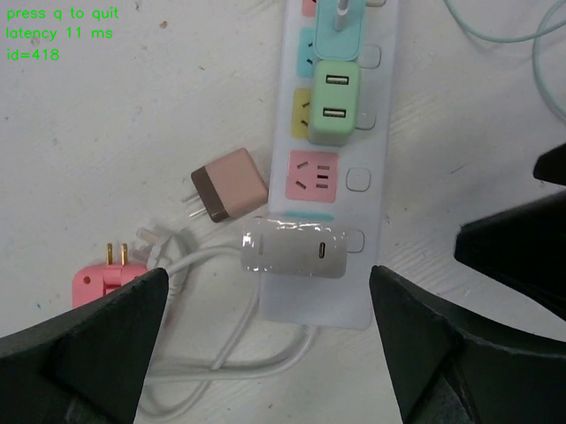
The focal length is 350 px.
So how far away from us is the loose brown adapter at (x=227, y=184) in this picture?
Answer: Maybe 0.241 metres.
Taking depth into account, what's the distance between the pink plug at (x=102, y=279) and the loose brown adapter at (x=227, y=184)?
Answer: I get 0.122 metres.
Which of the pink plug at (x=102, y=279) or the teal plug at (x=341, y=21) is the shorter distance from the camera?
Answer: the teal plug
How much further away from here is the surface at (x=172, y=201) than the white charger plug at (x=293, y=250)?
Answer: 0.091 metres farther.
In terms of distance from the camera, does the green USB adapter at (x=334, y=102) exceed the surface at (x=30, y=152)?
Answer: No
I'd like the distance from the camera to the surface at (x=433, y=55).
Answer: 0.258 metres.
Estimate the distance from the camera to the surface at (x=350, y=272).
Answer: Around 0.234 metres.
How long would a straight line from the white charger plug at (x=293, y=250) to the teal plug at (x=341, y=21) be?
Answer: roughly 0.126 metres
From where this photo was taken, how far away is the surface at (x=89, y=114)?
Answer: 0.275 metres, roughly.
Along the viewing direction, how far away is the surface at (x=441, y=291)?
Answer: About 0.258 metres from the camera.
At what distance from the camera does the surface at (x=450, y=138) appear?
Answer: 0.257 metres from the camera.
